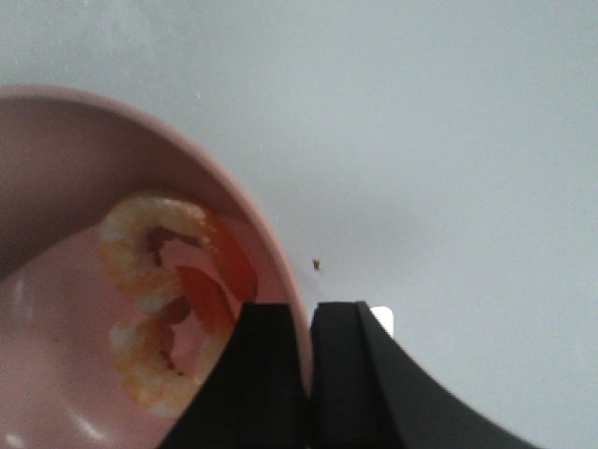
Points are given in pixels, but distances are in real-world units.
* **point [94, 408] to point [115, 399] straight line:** 0.8 cm
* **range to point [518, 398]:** 19.3 cm
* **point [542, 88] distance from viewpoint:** 18.8 cm
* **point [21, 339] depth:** 16.6 cm
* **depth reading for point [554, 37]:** 18.7 cm
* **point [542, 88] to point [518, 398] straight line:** 12.7 cm
